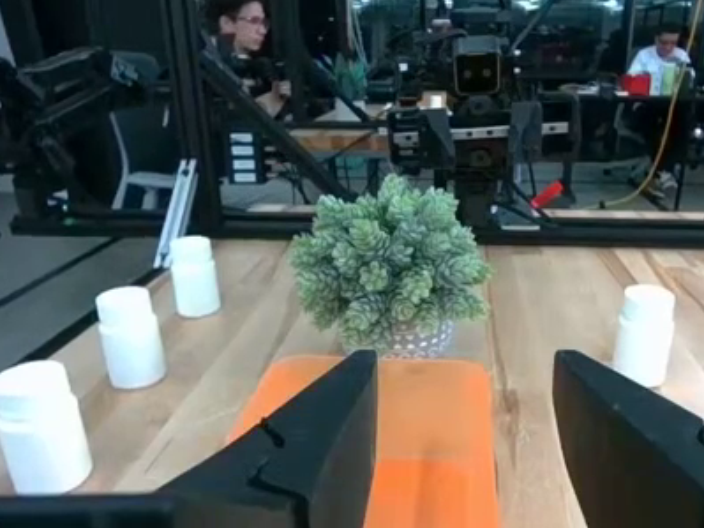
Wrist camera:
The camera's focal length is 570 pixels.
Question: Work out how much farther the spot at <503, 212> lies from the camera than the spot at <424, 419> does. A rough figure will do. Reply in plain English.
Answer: How much farther the spot at <503, 212> is than the spot at <424, 419> from the camera: 419 millimetres.

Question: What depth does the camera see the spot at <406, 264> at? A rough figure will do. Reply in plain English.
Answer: From the look of it, the spot at <406, 264> is 396 millimetres from the camera.

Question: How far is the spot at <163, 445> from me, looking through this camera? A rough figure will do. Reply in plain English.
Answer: The distance from the camera to the spot at <163, 445> is 388 millimetres.

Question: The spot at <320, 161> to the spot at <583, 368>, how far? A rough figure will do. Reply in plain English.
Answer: The 3D distance between the spot at <320, 161> and the spot at <583, 368> comes to 696 millimetres.

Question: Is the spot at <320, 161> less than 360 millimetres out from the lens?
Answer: No.

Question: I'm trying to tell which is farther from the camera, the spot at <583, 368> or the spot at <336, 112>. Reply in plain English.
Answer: When the spot at <583, 368> and the spot at <336, 112> are compared by camera distance, the farther is the spot at <336, 112>.

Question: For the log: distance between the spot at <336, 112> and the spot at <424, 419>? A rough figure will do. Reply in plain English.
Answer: The spot at <336, 112> and the spot at <424, 419> sit about 1773 millimetres from each other.

